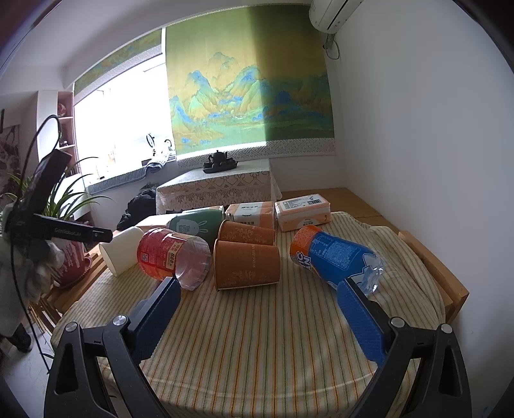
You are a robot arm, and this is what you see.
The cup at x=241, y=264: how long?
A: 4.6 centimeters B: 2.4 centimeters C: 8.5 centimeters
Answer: C: 8.5 centimeters
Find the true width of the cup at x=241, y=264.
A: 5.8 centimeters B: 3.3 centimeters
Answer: A: 5.8 centimeters
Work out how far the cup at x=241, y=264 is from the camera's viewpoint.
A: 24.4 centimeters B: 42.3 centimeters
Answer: A: 24.4 centimeters
